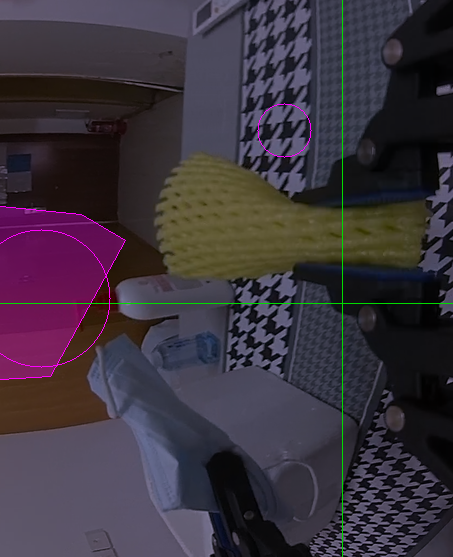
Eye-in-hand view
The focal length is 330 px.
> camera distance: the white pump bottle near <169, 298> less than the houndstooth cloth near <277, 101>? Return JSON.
{"value": false}
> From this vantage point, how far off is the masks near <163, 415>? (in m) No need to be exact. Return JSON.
{"value_m": 0.15}
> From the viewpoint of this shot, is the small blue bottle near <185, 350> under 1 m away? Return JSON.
{"value": true}
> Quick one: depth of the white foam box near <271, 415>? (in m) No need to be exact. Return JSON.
{"value_m": 0.30}
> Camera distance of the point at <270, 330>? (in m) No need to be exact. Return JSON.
{"value_m": 0.38}
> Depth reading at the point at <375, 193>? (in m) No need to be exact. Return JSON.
{"value_m": 0.08}
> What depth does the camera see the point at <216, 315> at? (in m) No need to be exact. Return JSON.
{"value_m": 0.48}
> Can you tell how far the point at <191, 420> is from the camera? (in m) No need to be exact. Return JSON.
{"value_m": 0.16}
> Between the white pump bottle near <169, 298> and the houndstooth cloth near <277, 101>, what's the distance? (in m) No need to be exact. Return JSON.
{"value_m": 0.25}
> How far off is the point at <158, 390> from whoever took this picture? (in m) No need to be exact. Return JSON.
{"value_m": 0.16}
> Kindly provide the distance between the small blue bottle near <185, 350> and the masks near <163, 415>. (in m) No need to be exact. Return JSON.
{"value_m": 0.32}
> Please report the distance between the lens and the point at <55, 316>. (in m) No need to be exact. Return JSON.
{"value_m": 1.43}
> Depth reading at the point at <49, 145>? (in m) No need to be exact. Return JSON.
{"value_m": 3.07}
